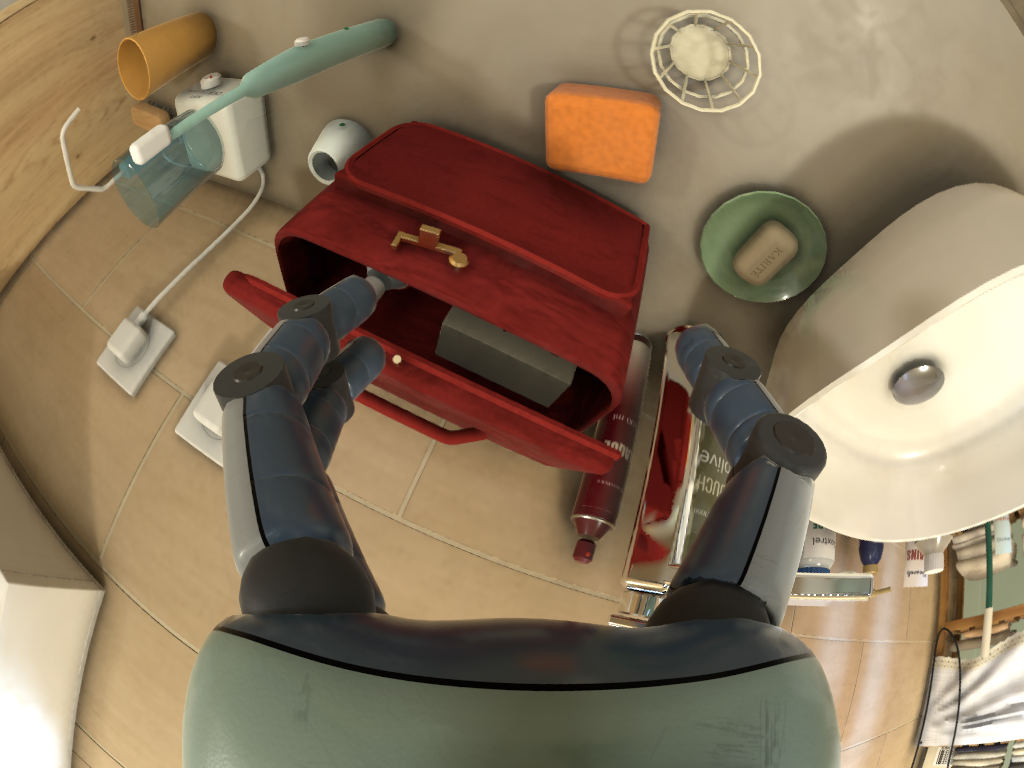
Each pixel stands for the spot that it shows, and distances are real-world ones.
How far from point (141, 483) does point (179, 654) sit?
0.160 metres

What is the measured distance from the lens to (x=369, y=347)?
0.127 meters

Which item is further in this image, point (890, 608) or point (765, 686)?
point (890, 608)

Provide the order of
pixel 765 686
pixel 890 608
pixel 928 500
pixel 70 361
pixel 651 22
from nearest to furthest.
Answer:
pixel 765 686 < pixel 651 22 < pixel 70 361 < pixel 928 500 < pixel 890 608

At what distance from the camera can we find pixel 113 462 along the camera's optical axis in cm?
23.4

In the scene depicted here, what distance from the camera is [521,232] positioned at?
0.768 ft

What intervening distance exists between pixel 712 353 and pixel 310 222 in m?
0.229

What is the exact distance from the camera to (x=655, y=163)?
0.251 meters

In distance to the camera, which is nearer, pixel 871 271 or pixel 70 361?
pixel 871 271

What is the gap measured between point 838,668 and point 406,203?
78.4 centimetres

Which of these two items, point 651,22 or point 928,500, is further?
point 928,500

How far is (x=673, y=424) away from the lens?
1.046 ft

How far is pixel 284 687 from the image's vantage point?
23mm

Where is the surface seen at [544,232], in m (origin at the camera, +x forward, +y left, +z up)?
(0.240, -0.021, 0.098)

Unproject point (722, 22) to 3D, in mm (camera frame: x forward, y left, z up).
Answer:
(131, -120, 206)

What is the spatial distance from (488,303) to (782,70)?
10.03 inches

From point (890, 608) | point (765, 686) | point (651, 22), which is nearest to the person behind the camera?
point (765, 686)

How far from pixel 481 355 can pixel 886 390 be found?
0.419 meters

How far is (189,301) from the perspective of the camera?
1.073 feet

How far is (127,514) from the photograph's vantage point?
222 mm

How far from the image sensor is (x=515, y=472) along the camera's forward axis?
1.154 ft

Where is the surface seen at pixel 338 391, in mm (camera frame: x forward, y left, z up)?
(110, 52, -2)

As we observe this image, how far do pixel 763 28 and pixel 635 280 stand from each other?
8.01 inches
